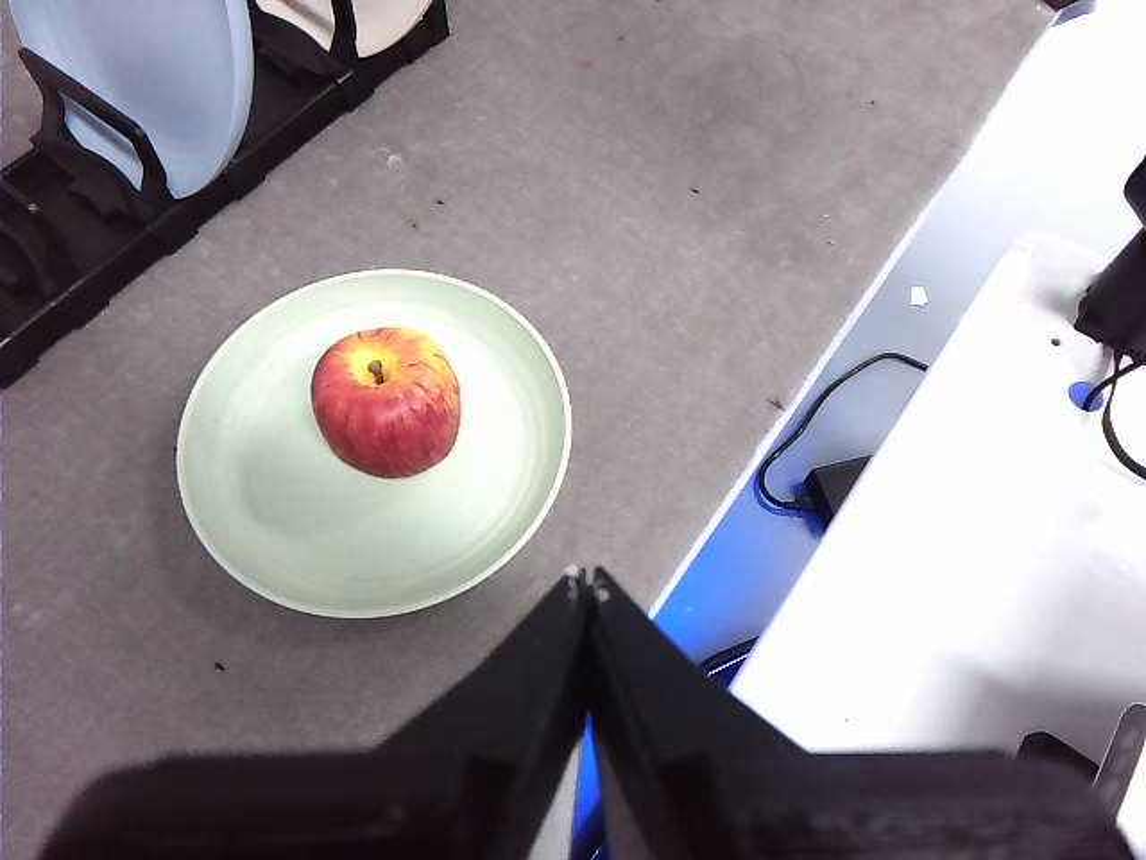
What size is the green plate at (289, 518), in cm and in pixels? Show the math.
Physical span ≈ 20.0 cm
Endpoints: (178, 445), (570, 445)
Span in the image = 570 - 178 = 392 px
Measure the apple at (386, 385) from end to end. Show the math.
Physical span ≈ 7.7 cm
Endpoints: (386, 328), (386, 477)
Span in the image = 477 - 328 = 149 px
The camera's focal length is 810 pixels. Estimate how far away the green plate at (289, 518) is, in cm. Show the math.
Depth = focal length × physical span / span in the image = 810 × 20.0 / 392 = 41.3 cm
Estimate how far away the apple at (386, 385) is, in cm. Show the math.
Depth = focal length × physical span / span in the image = 810 × 7.7 / 149 = 41.9 cm
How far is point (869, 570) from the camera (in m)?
0.421
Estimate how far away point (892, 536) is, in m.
0.429
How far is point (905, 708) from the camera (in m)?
0.392
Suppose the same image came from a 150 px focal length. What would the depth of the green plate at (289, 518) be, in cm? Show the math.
Depth = focal length × physical span / span in the image = 150 × 20.0 / 392 = 7.7 cm
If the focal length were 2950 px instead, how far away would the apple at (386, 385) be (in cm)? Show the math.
Depth = focal length × physical span / span in the image = 2950 × 7.7 / 149 = 152.4 cm
